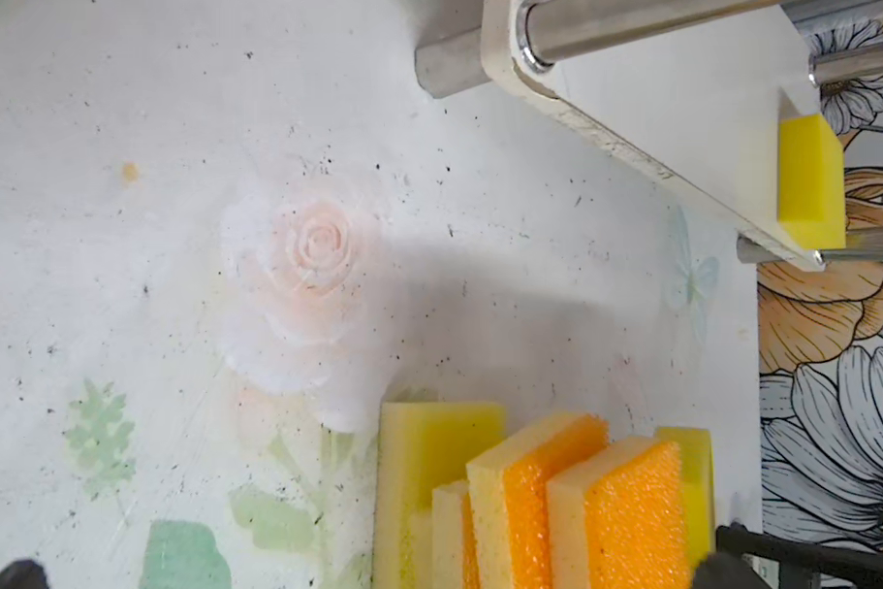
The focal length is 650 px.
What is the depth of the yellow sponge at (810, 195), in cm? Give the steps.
Actual span ≈ 10.1 cm
Edge pixels: (807, 116), (813, 248)
Apparent span = √((813 - 807)² + (248 - 116)²) = 132 px
Depth = focal length · actual span / apparent span = 650 · 10.1 / 132 = 49.7 cm
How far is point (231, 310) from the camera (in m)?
0.250
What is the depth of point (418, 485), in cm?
28.0
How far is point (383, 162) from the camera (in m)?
0.312
